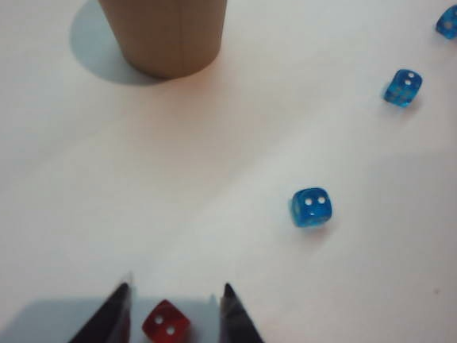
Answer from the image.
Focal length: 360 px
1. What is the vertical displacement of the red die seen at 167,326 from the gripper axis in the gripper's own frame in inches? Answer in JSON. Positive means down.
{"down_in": 0.8}
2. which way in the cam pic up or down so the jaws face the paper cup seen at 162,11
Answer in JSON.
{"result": "up"}
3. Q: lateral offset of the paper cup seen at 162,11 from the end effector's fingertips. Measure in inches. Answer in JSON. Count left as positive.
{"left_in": 0.4}
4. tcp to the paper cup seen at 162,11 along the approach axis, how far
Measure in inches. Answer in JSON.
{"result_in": 3.1}
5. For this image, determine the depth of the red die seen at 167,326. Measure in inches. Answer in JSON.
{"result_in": 4.4}
